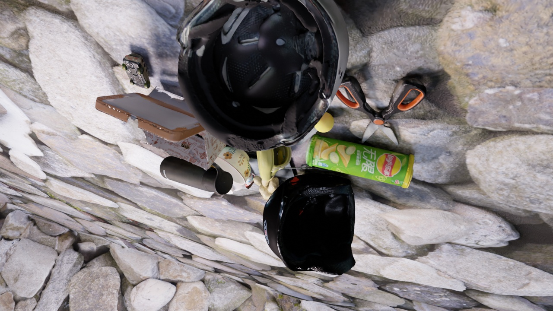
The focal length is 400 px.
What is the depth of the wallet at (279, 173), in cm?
104.6
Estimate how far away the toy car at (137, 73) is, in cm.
83.0
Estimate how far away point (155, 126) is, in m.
0.751
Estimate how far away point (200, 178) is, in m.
1.020
